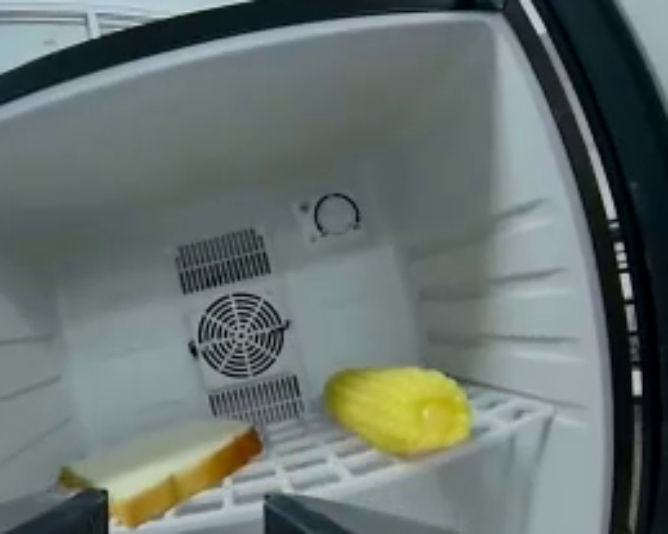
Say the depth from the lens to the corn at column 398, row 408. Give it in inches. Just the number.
8.1
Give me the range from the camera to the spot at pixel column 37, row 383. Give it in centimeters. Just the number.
23.7
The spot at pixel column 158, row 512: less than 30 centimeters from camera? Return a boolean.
true
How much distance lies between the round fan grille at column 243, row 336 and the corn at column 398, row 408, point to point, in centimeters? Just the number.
18.7
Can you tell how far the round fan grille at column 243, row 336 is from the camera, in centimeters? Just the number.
35.2
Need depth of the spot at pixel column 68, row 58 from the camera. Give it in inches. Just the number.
5.9
